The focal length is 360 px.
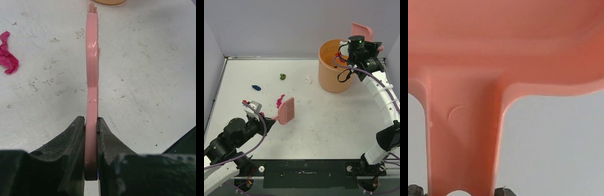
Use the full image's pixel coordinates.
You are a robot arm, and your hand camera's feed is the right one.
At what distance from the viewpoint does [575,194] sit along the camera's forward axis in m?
0.429

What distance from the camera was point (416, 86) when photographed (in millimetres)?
116

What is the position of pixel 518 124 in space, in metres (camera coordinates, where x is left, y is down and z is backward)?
(-0.014, 0.034, -0.438)

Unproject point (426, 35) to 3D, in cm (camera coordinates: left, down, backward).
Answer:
(3.0, -2.3, -13.2)

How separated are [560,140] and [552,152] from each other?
1.8cm

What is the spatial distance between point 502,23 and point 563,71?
0.029 meters

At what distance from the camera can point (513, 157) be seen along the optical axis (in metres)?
0.427

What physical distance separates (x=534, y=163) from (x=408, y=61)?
329 millimetres

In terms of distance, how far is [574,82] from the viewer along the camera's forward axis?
121 millimetres

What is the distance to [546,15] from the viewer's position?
13.7 cm

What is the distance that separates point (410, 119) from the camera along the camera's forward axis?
0.418m

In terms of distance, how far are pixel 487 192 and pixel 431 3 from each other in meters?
0.071

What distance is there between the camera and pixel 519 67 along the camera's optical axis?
12.6 cm

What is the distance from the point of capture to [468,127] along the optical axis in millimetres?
122
